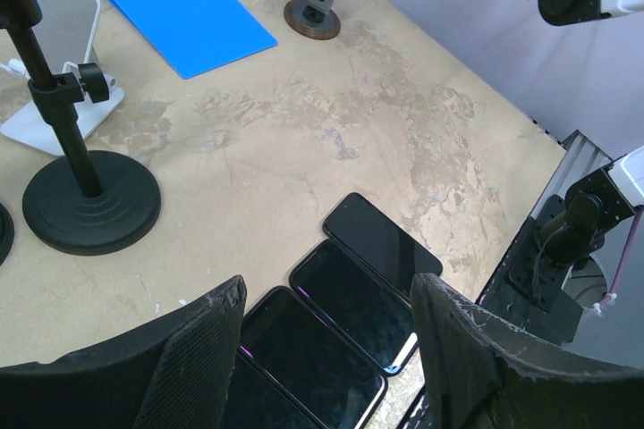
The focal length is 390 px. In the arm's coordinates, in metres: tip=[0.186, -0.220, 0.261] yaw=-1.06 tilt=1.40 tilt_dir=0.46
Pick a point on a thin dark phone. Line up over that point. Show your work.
Thin dark phone: pixel (257, 408)
Where the gripper would land: (264, 382)
Gap right in the image ≈ -0.003 m
Gap up in the image ≈ -0.021 m
Image right, in the arm's axes = (cos(yaw), sin(yaw)) = (cos(-1.06), sin(-1.06)) = (0.489, -0.872)
Image up, in the arm's axes = (-sin(yaw), cos(yaw)) = (0.872, 0.489)
Move = gap right · image right + gap up · image up = -0.003 · (0.489, -0.872) + (-0.021) · (0.872, 0.489) = (-0.020, -0.008) m
Target = tip + move = (0.186, -0.220) + (-0.020, -0.008) = (0.166, -0.228) m
Length of the move = √((-0.020)² + (-0.008)²) = 0.022 m
Lined up already (within 0.02 m)? 0.022 ≥ 0.02, so no
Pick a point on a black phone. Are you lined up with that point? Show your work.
Black phone: pixel (357, 223)
Where the gripper would land: (264, 382)
Gap right in the image ≈ 0.086 m
Gap up in the image ≈ 0.180 m
Image right, in the arm's axes = (cos(yaw), sin(yaw)) = (cos(-1.06), sin(-1.06)) = (0.489, -0.872)
Image up, in the arm's axes = (-sin(yaw), cos(yaw)) = (0.872, 0.489)
Move = gap right · image right + gap up · image up = 0.086 · (0.489, -0.872) + 0.180 · (0.872, 0.489) = (0.199, 0.013) m
Target = tip + move = (0.186, -0.220) + (0.199, 0.013) = (0.385, -0.207) m
Length of the move = √(0.199² + 0.013²) = 0.199 m
Lined up (within 0.02 m)? 0.199 ≥ 0.02, so no
